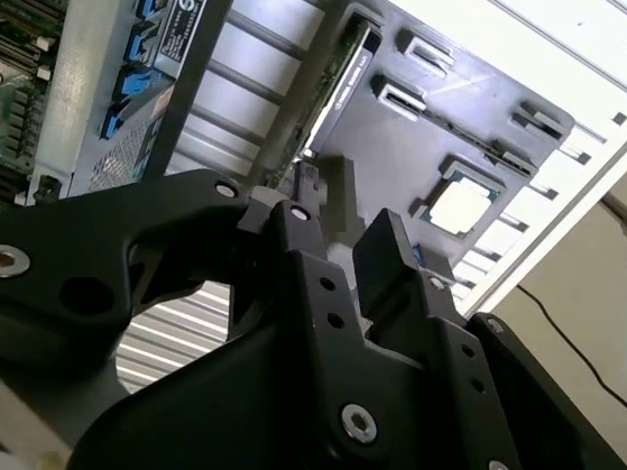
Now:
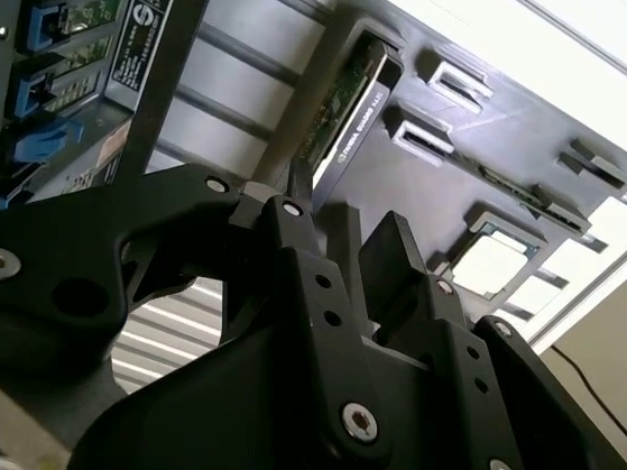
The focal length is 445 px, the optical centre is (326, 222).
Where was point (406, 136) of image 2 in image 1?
[388, 96]
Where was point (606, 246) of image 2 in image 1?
[557, 194]
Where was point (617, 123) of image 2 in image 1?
[558, 89]
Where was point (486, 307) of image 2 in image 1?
[459, 247]
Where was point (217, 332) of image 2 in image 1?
hidden
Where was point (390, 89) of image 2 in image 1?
[373, 53]
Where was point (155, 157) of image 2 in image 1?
[189, 120]
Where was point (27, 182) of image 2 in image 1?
[123, 111]
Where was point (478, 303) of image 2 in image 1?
[452, 241]
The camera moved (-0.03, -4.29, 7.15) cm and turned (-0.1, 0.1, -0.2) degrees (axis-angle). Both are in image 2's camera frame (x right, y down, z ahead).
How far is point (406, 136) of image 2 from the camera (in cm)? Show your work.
Same point in image 1: (388, 96)
Lens distortion: small
Corrected for the turn = (388, 96) rotated by (0.1, -0.1, 0.2) degrees = (388, 95)
Disparity in y = 95 - 136 = -41 px
Pixels from centre = 95 - 222 = -127 px
Depth = (focal length · move down - pixels from centre · move ahead) / disparity = (445 · (-4.29) - (-127) · 7.15) / (-41) = (-1909.05 - (-908.05)) / (-41) = -1001 / (-41) = 24.4 cm
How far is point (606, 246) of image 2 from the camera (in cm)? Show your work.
Same point in image 1: (557, 194)
Lens distortion: small
Corrected for the turn = (557, 194) rotated by (0.1, -0.1, 0.2) degrees = (556, 194)
Disparity in y = 194 - 246 = -52 px
Pixels from centre = 194 - 222 = -28 px
Depth = (focal length · move down - pixels from centre · move ahead) / disparity = (445 · (-4.29) - (-28) · 7.15) / (-52) = (-1909.05 - (-200.2)) / (-52) = -1708.85 / (-52) = 32.9 cm
